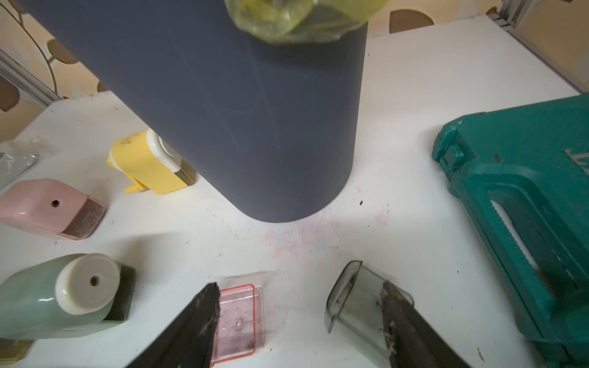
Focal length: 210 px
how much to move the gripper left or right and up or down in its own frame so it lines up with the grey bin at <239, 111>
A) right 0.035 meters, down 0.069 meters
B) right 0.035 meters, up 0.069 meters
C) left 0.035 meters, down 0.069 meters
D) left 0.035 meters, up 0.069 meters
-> D)
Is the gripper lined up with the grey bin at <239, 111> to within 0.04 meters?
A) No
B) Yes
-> A)
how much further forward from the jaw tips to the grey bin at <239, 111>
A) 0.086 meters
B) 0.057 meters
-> B)
